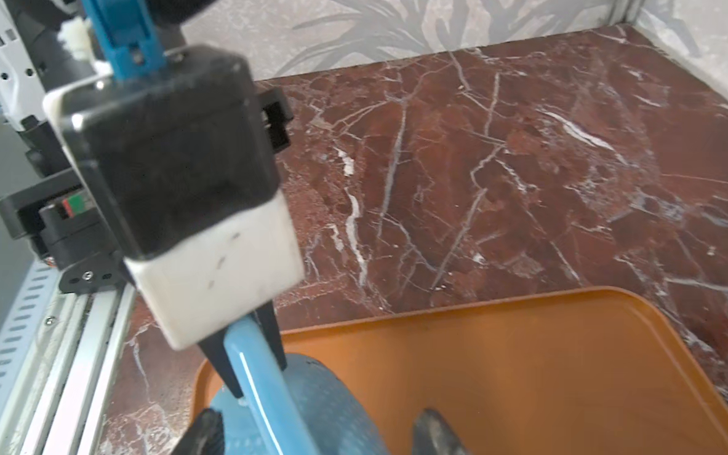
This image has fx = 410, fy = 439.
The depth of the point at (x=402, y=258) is 42.5 centimetres.
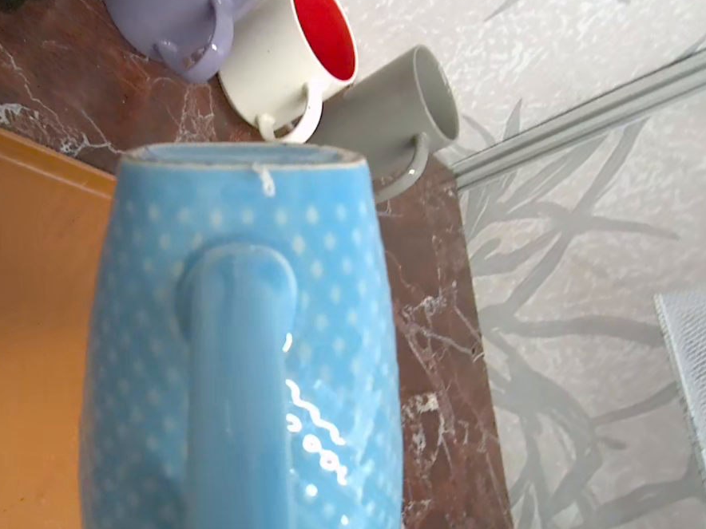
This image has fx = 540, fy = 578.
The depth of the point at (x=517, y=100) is 79.9 centimetres.
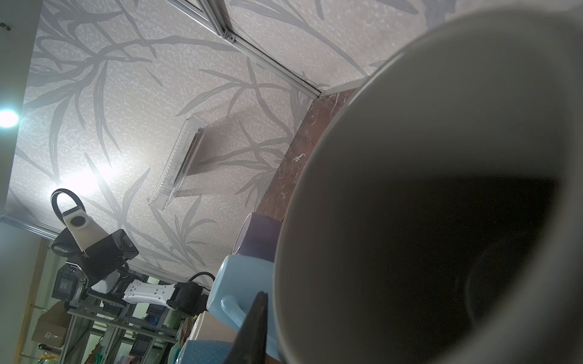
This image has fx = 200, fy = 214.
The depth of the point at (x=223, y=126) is 83.9 centimetres.
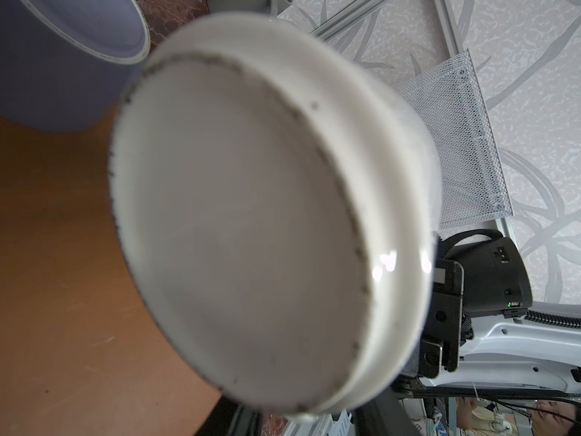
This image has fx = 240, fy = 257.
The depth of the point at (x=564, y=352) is 24.3 centimetres.
